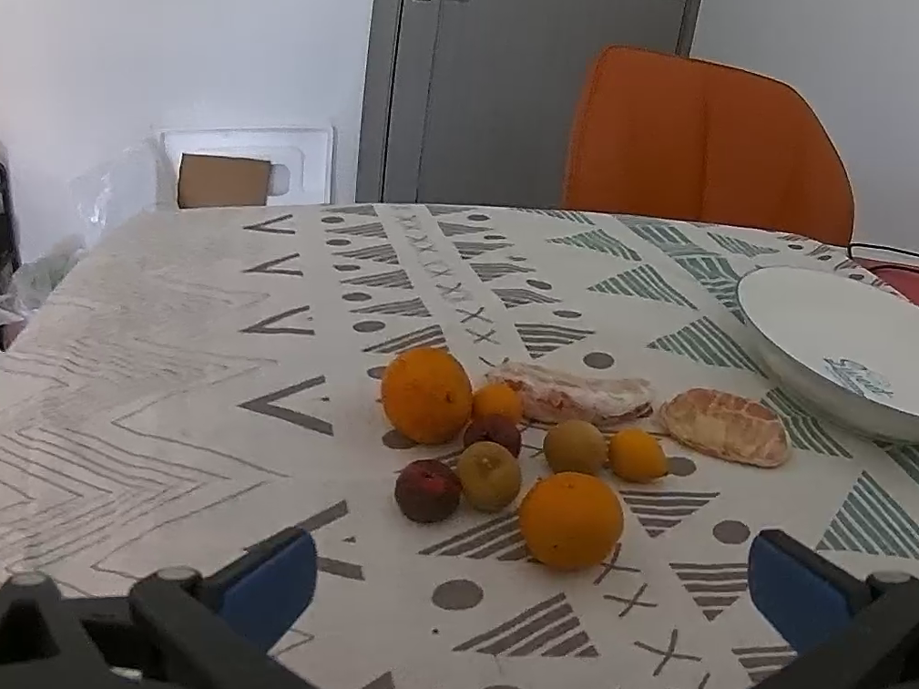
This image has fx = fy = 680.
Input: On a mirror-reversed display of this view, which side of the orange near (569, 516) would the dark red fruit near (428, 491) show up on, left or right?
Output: right
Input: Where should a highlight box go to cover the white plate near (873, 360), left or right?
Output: right
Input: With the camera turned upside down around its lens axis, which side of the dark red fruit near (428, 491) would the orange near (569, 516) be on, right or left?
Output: left
